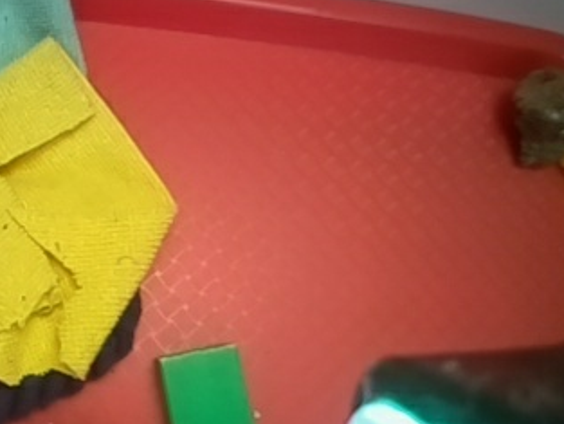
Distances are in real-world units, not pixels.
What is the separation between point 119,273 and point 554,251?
190mm

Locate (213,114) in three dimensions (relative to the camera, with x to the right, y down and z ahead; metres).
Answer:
(-0.028, -0.041, 0.252)

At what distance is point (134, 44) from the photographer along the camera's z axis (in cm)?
24.9

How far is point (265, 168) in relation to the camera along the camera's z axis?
0.253 metres

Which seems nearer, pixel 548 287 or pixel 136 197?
pixel 136 197

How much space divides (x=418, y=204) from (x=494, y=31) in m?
0.083

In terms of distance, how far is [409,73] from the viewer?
0.282 metres

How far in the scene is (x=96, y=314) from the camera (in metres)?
0.195

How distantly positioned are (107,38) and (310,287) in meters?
0.134

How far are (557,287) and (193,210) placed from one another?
16.1 cm

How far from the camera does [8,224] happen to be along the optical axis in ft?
0.636

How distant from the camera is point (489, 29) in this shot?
0.279 meters

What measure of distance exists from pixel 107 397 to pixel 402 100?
0.585 ft

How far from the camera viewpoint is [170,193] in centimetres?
23.8

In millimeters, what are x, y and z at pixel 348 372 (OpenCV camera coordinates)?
(27, 63, 243)

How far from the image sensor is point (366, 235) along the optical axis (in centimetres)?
25.9

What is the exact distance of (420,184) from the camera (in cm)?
27.1

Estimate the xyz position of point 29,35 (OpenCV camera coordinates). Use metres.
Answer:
(-0.094, -0.069, 0.215)

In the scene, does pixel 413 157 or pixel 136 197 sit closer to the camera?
pixel 136 197

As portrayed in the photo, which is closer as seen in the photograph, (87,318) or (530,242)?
(87,318)

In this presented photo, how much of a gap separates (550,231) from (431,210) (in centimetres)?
5.6
